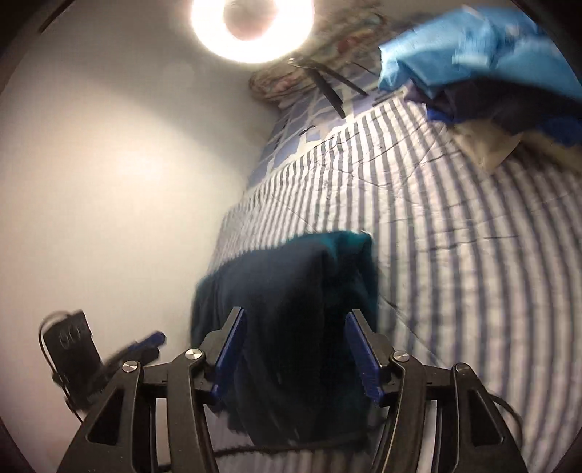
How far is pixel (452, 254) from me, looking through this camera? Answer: Around 14.8 cm.
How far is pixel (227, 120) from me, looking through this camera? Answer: Around 83.5 cm.
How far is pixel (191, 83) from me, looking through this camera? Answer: Around 76.3 cm.
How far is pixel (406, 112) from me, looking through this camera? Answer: Around 26.5 cm.
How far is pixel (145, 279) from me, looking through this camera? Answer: Around 56.9 cm.
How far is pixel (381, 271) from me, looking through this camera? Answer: Around 20.3 cm.
